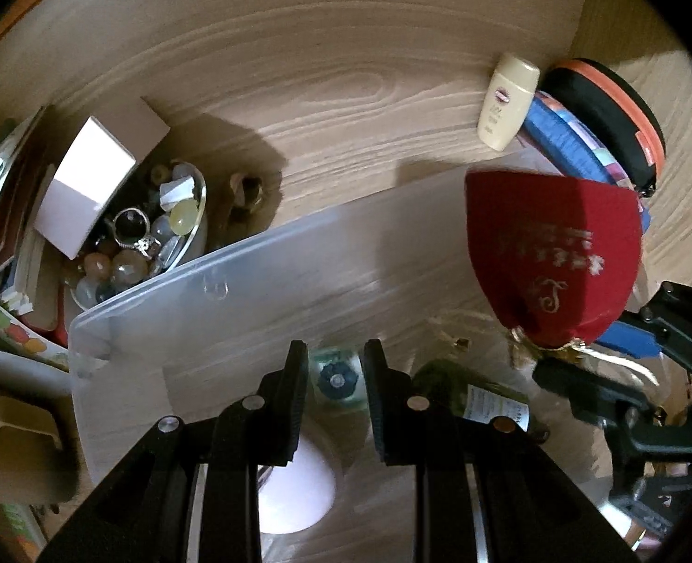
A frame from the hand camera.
From the camera's viewpoint, the closer of the spot at pixel (291,204) and the spot at pixel (219,200) is the spot at pixel (219,200).
From the camera's viewpoint, the closer of the spot at pixel (285,490) and the spot at pixel (243,200) is the spot at pixel (285,490).
From the camera's viewpoint, the closer of the spot at pixel (408,44) and the spot at pixel (339,31) is the spot at pixel (339,31).
